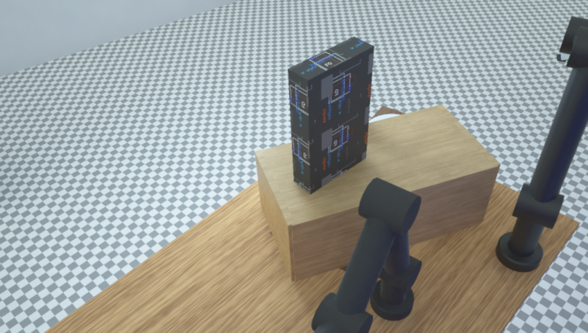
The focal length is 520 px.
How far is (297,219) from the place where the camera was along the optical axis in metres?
1.13

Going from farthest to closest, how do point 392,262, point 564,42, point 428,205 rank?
1. point 428,205
2. point 564,42
3. point 392,262

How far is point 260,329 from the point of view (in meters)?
1.16

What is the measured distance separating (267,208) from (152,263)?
32.3 cm

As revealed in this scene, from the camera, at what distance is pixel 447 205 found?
125.9cm

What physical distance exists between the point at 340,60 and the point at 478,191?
0.52 m

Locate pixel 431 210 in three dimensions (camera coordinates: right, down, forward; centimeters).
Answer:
(33.4, 10.7, 125.1)

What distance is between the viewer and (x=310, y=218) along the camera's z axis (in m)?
1.13

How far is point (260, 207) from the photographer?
1.44 m

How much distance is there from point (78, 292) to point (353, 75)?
1.87 meters

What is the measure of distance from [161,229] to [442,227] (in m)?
1.69

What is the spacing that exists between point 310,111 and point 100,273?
180.1 cm

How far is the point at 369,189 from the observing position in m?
0.87

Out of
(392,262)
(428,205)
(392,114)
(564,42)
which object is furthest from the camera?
(392,114)

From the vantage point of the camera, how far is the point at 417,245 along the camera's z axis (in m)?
1.32

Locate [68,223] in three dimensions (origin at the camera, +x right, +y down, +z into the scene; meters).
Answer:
(-1.165, 0.296, 2.675)

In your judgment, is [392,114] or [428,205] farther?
[392,114]

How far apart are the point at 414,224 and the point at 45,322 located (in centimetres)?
177.8

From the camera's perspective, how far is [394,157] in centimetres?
126.4

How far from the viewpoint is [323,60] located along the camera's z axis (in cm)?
102.3

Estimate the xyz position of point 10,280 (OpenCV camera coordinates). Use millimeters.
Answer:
(-1329, 535, 2423)

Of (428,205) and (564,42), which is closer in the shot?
(564,42)
